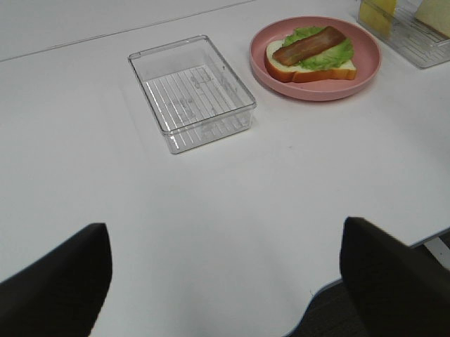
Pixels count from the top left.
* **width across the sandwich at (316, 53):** 139 mm.
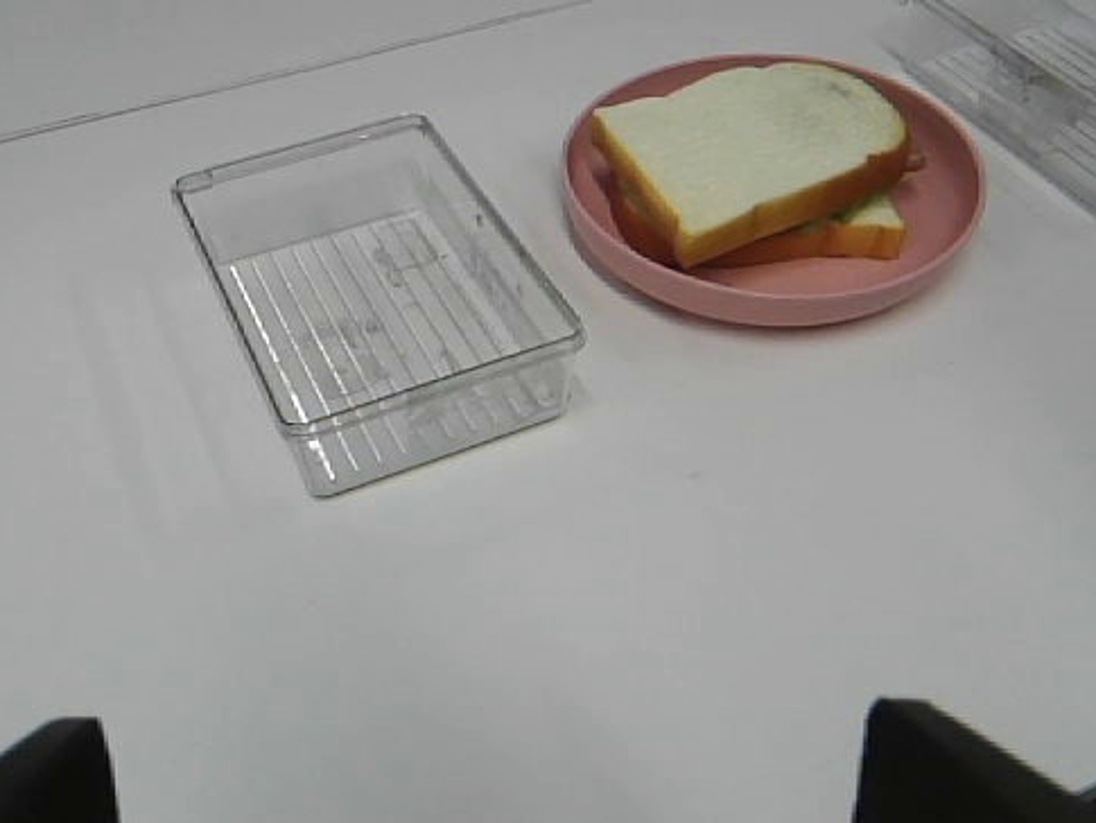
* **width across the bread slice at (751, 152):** 136 mm.
